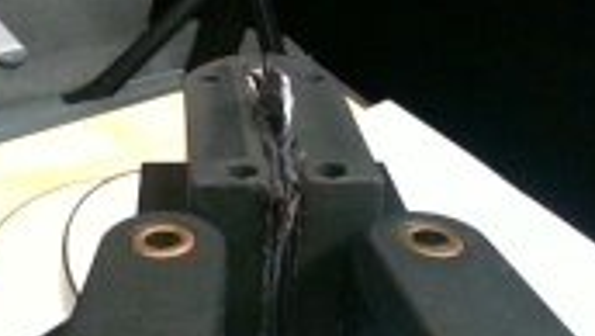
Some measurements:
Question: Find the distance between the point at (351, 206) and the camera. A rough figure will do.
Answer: 8 cm

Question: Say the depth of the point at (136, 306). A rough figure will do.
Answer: 6 cm

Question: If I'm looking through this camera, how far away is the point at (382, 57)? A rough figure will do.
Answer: 140 cm

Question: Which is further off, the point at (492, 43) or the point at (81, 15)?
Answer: the point at (81, 15)

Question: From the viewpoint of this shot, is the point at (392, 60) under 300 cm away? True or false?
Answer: true

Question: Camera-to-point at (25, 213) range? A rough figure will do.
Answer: 35 cm

